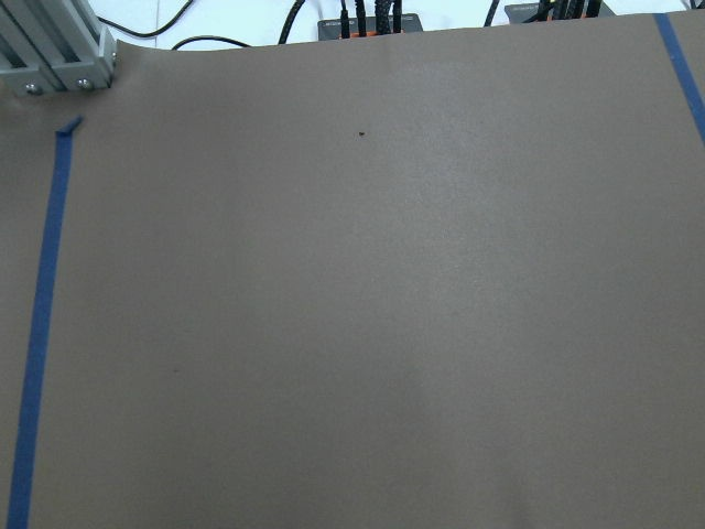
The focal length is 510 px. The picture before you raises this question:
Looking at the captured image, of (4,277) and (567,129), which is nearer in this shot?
(4,277)

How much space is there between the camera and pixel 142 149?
0.32 m

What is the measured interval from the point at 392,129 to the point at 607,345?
177 millimetres

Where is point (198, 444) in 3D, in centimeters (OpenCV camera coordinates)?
(-7.7, 9.1, 25.4)

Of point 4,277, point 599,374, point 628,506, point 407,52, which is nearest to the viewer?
point 628,506

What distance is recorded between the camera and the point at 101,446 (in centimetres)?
25.4

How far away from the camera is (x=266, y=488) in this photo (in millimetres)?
246

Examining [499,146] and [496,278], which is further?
[499,146]

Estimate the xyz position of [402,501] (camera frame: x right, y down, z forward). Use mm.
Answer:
(23, 114, 244)

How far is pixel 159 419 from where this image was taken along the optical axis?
259mm

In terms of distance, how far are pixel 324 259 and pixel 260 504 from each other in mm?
129

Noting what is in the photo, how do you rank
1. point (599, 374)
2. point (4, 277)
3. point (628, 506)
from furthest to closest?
point (4, 277) > point (599, 374) > point (628, 506)

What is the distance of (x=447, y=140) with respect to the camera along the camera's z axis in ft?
1.05

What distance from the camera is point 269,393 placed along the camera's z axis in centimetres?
26.3

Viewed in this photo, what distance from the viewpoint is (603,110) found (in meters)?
0.33

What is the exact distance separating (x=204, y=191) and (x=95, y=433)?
0.475 feet

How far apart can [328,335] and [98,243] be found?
145mm

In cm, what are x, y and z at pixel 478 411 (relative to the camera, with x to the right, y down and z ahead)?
(6.3, 7.6, 25.9)

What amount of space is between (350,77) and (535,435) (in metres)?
0.24

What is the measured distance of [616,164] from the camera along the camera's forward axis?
12.28 inches

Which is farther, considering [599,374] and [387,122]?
[387,122]

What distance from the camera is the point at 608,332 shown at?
27.3 cm

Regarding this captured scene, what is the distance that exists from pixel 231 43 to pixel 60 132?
218 millimetres
